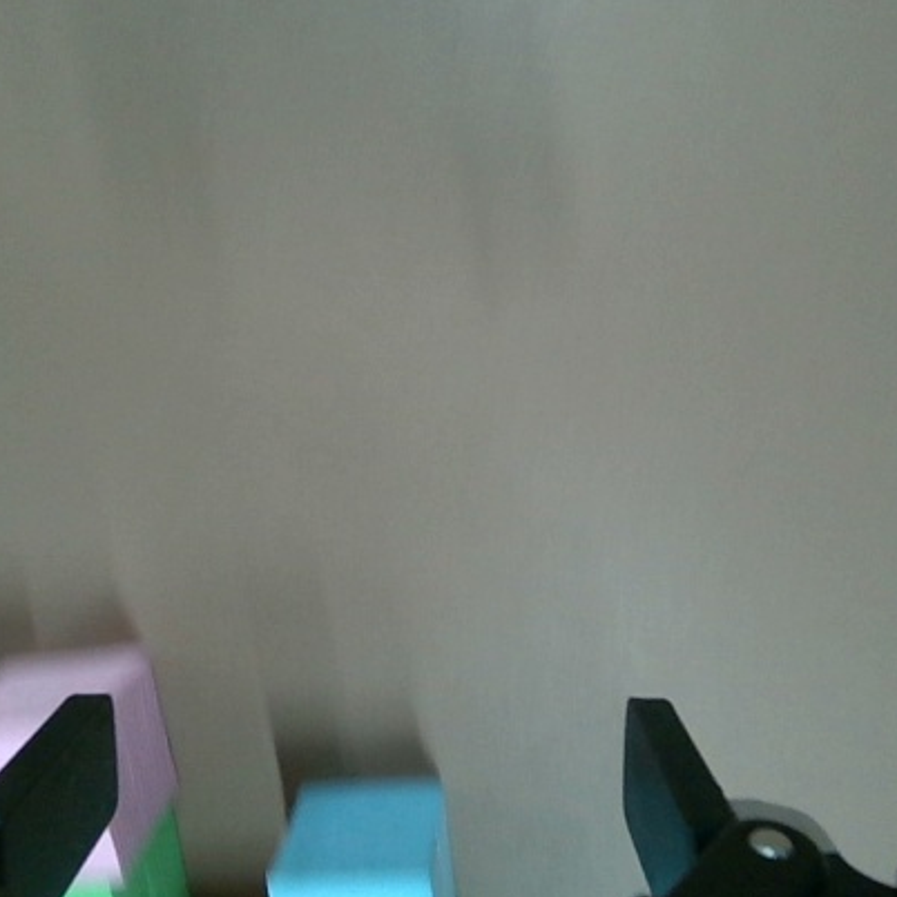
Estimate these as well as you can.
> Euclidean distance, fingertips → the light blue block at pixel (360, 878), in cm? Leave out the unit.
15.8
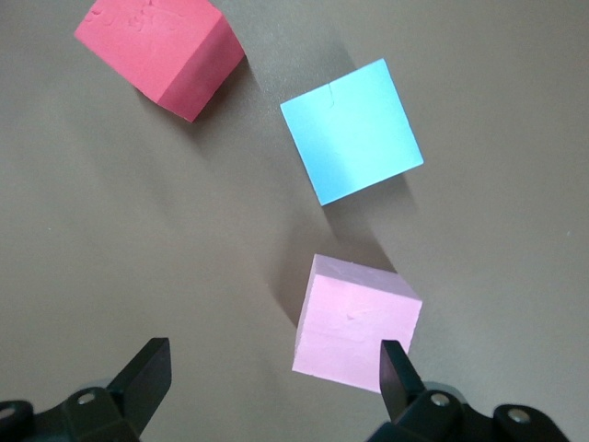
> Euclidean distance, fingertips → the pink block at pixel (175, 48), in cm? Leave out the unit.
17.1
